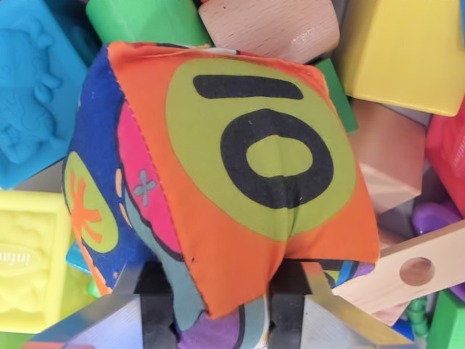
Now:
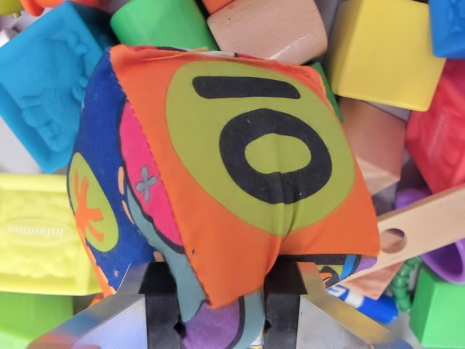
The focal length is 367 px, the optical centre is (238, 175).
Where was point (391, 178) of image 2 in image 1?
[410, 192]
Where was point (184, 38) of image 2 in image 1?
[171, 29]
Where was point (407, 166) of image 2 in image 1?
[428, 177]
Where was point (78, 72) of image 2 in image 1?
[41, 68]
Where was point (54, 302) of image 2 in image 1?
hidden
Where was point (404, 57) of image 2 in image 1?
[430, 53]
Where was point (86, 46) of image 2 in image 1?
[50, 37]
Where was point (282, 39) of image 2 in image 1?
[288, 31]
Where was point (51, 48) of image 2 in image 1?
[11, 41]
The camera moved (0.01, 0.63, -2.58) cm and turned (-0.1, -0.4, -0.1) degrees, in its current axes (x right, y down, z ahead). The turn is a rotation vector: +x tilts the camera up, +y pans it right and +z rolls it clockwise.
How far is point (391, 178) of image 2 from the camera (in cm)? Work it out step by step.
In image 1: (410, 192)
Lens distortion: small
Corrected for the turn = (410, 192) rotated by (0.1, 0.4, 0.1) degrees = (413, 192)
Disparity in x = 413 - 391 = 22 px
Pixels from centre = 413 - 238 = 175 px
Depth = (focal length * move right - pixels from centre * move ahead) / disparity = (367 * 0.01 - 175 * (-2.58)) / 22 = (3.67 - (-451.5)) / 22 = 455.17 / 22 = 20.7 cm
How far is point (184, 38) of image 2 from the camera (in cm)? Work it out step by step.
In image 1: (171, 29)
Lens distortion: small
Corrected for the turn = (171, 29) rotated by (0.1, 0.4, 0.1) degrees = (174, 28)
Disparity in x = 174 - 184 = -10 px
Pixels from centre = 174 - 238 = -64 px
Depth = (focal length * move right - pixels from centre * move ahead) / disparity = (367 * 0.01 - (-64) * (-2.58)) / (-10) = (3.67 - 165.12) / (-10) = -161.45 / (-10) = 16.1 cm
